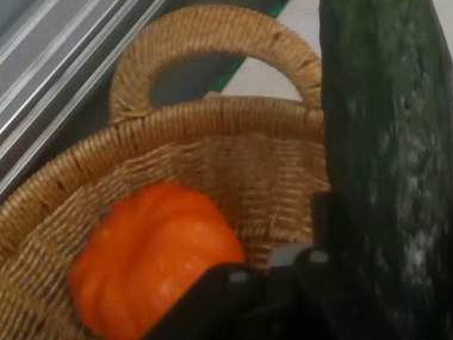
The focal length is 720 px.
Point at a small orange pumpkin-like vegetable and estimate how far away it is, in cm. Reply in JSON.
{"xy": [155, 259], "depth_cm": 31.8}
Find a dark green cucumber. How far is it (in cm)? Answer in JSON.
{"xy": [393, 134], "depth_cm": 16.2}
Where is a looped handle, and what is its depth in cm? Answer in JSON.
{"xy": [210, 50], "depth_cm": 33.6}
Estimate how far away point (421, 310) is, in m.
0.15
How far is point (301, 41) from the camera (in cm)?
33.0
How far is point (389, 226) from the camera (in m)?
0.16
